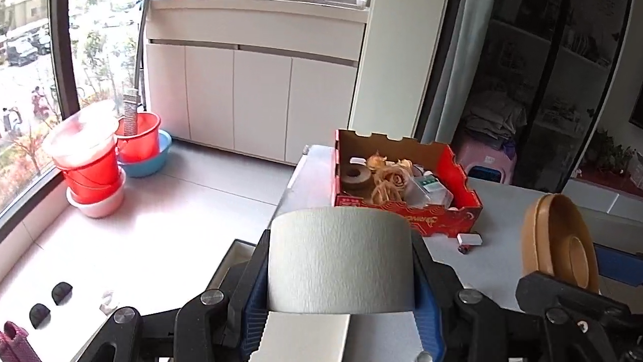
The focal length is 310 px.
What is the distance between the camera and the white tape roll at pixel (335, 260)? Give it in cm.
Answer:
The camera is 8 cm from the white tape roll at pixel (335, 260).
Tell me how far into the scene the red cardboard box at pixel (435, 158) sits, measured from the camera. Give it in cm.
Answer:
Close to 76 cm.
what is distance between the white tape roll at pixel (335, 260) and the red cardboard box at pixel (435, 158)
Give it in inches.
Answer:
Approximately 29 in.
